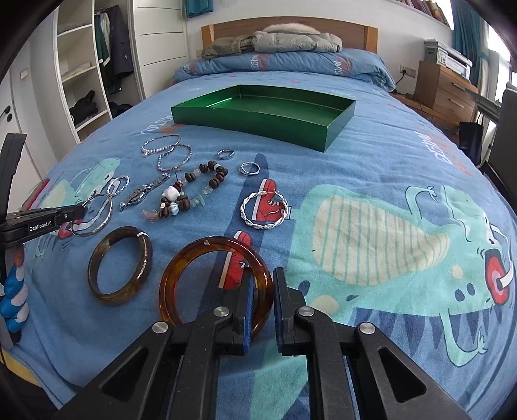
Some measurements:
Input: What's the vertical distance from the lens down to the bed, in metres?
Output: 0.124 m
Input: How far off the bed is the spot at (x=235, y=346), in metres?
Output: 0.048 m
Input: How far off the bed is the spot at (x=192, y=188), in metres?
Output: 0.000 m
